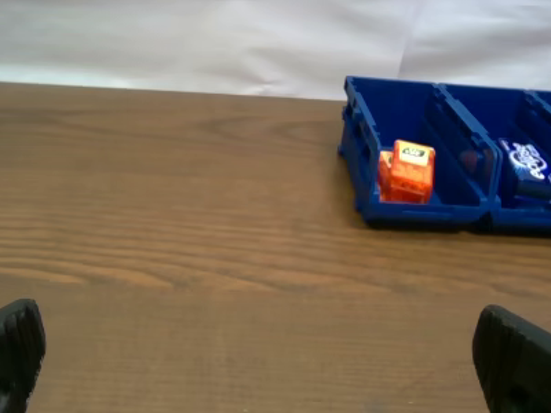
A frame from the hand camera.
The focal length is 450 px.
**Estimate the straight-line distance from the gripper tips to the orange box at (413, 159).**
about 13.4 inches

